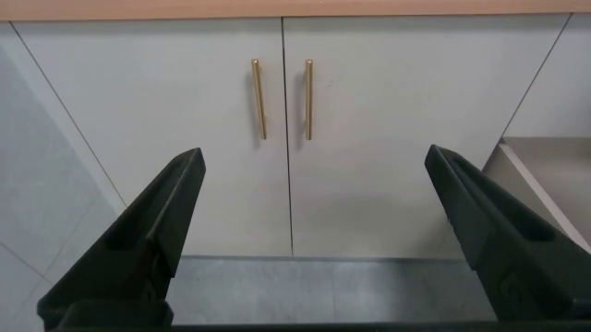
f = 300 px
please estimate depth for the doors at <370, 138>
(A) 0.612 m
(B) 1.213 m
A
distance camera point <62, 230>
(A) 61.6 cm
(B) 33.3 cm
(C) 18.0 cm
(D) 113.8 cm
A
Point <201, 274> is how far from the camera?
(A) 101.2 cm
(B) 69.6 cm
A
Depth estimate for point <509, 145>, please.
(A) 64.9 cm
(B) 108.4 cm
A
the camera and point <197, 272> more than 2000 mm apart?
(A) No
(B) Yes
A
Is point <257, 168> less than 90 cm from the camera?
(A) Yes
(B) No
A
